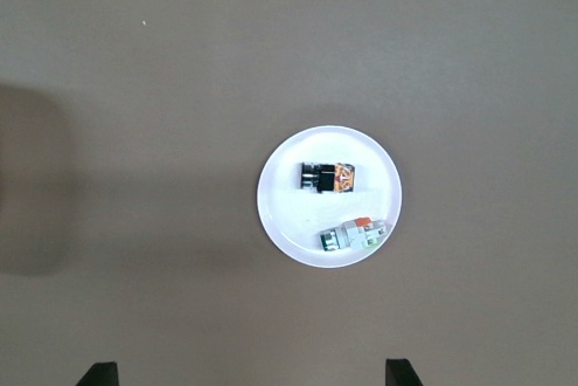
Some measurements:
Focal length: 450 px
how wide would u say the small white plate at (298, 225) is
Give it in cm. The small white plate at (298, 225): about 18.7 centimetres.
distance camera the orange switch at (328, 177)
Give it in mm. Looks like 565 millimetres.
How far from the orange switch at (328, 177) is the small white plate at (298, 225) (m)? About 0.081 metres apart.
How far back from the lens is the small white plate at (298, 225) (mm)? Estimated at 602 millimetres.
